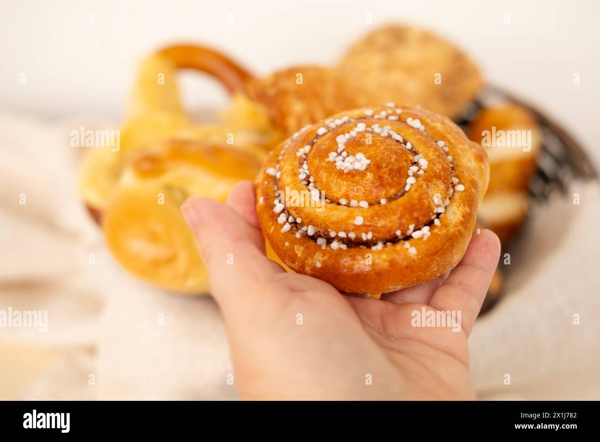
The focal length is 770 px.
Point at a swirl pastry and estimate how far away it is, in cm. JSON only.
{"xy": [373, 198], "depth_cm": 33.0}
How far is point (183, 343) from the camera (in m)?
0.452
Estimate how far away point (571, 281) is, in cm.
49.2
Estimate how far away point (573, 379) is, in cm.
48.2
